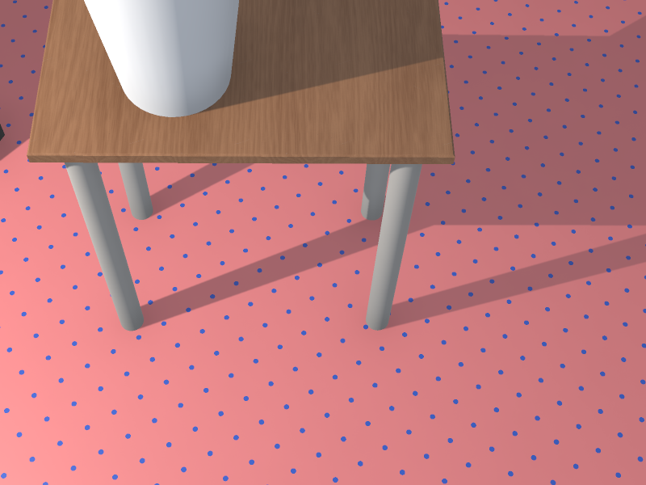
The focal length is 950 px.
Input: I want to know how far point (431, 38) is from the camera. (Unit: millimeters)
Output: 524mm
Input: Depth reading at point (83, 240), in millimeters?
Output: 700mm
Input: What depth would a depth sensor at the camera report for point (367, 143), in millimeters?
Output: 486mm
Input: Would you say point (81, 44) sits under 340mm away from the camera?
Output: nope
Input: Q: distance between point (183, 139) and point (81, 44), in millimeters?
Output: 85mm
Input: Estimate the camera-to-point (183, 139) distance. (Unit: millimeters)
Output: 484mm
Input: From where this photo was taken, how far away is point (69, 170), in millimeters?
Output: 498mm
